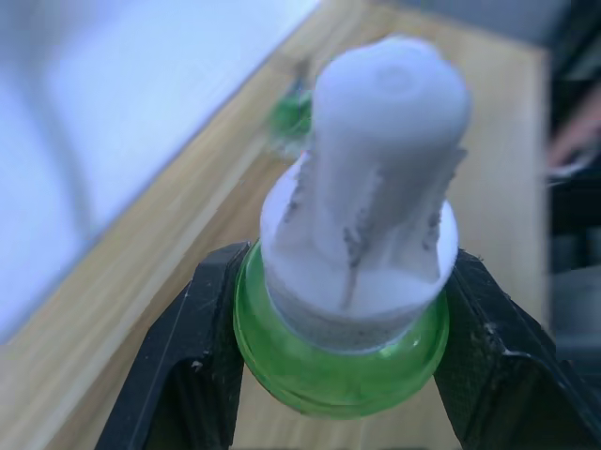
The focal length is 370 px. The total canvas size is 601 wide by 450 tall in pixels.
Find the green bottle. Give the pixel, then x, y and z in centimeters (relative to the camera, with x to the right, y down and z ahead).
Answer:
(342, 361), at (0.7, 2.4, 6.4)

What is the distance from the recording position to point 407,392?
0.220ft

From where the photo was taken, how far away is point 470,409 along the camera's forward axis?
66 millimetres

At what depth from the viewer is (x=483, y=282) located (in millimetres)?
70

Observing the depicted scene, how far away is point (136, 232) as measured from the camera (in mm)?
265

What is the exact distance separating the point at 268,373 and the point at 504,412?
41 millimetres

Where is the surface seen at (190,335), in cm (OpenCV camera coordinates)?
(-1.8, 1.9, 6.1)

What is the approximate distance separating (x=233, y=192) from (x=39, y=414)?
0.592ft

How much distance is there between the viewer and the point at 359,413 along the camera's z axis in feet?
0.213

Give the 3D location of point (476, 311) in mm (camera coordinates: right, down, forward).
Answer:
(31, 16, 65)

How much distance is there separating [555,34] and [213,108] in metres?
0.905

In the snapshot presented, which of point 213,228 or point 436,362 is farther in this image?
point 213,228

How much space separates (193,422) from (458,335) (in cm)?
5.0

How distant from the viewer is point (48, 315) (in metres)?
0.229

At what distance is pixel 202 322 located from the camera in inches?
2.46

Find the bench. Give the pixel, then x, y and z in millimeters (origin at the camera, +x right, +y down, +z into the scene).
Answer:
(141, 281), at (-106, 39, 244)

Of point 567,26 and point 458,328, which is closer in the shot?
point 458,328

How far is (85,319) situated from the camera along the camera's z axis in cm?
23.0
